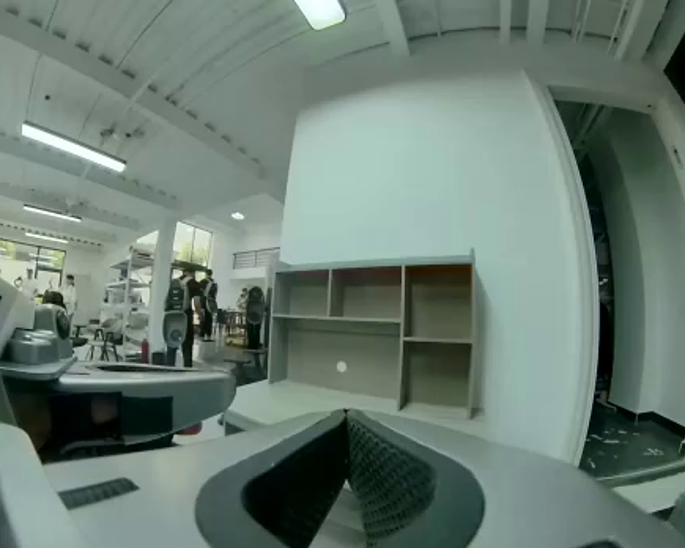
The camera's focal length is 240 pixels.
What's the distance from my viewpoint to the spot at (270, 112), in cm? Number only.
195.0
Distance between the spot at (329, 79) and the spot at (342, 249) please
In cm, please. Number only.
122.6
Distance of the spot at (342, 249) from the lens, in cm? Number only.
111.4
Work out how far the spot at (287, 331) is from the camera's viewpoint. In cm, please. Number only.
114.9
